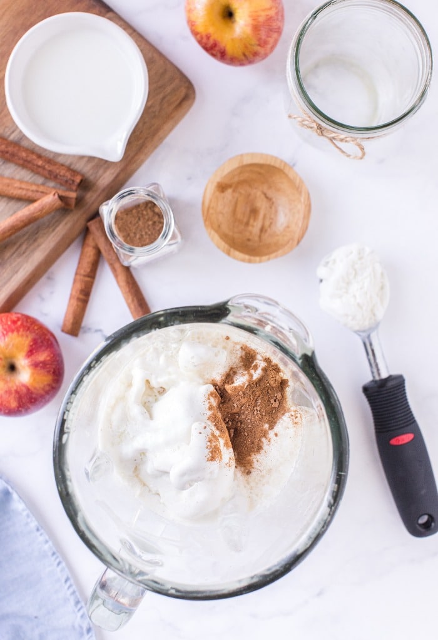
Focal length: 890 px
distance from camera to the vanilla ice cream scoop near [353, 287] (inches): 24.3
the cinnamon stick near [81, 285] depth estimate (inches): 25.2
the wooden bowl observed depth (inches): 25.2
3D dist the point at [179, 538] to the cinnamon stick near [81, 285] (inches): 7.6
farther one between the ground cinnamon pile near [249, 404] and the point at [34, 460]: point at [34, 460]
